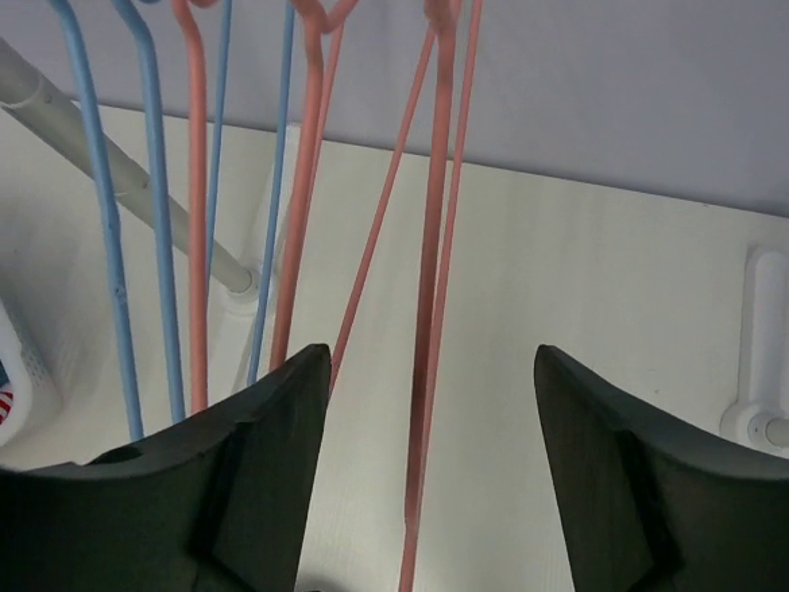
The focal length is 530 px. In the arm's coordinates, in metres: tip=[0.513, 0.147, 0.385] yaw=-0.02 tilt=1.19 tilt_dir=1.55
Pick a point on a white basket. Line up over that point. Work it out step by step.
White basket: at (34, 409)
Where the gripper would land: (432, 429)
Gap right in the image ≈ -0.319 m
Gap up in the image ≈ 0.011 m
Image right, in the arm's axes = (cos(yaw), sin(yaw)) = (cos(-0.02), sin(-0.02)) = (1.000, -0.020)
Image up, in the arm's axes = (-sin(yaw), cos(yaw)) = (0.020, 1.000)
Move = gap right × image right + gap up × image up = -0.319 × (1.000, -0.020) + 0.011 × (0.020, 1.000) = (-0.319, 0.017) m
Goal = tip + move = (0.513, 0.147) + (-0.319, 0.017) = (0.194, 0.164) m
Length of the move = √((-0.319)² + 0.017²) = 0.319 m
Already lined up (within 0.02 m)? 0.319 ≥ 0.02, so no
